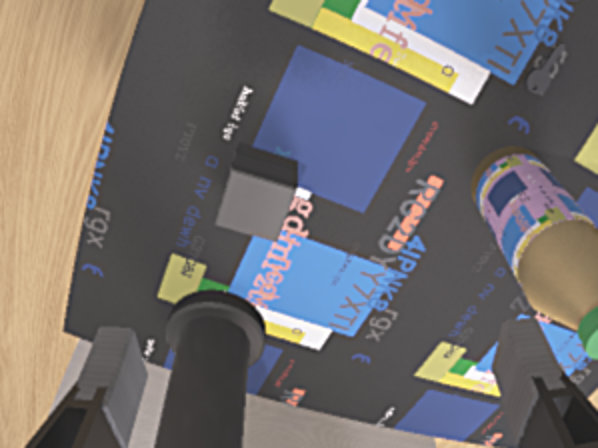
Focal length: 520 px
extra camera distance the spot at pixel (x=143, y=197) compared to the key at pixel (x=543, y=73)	2.3 inches
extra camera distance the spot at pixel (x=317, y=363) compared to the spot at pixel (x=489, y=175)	5.2 inches
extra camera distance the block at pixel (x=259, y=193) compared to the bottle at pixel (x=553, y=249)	2.8 inches
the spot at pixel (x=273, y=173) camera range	13.7 inches
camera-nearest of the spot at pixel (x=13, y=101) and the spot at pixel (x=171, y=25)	The spot at pixel (x=171, y=25)
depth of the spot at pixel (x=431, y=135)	14.5 inches
